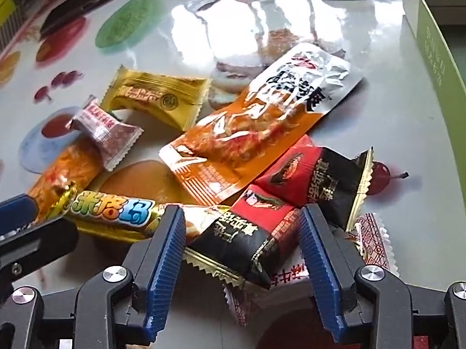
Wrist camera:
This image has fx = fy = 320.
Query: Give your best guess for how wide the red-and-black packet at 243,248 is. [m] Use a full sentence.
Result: A gripper closing on the red-and-black packet at 243,248 needs an opening of about 0.029 meters.
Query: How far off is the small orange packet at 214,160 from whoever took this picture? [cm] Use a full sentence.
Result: In this image, the depth of the small orange packet at 214,160 is roughly 16.9 centimeters.
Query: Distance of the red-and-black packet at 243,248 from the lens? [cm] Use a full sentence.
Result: From the lens, the red-and-black packet at 243,248 is about 10.9 centimeters away.
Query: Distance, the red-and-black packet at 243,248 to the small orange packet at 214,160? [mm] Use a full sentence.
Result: The Euclidean distance from the red-and-black packet at 243,248 to the small orange packet at 214,160 measures 67 millimeters.
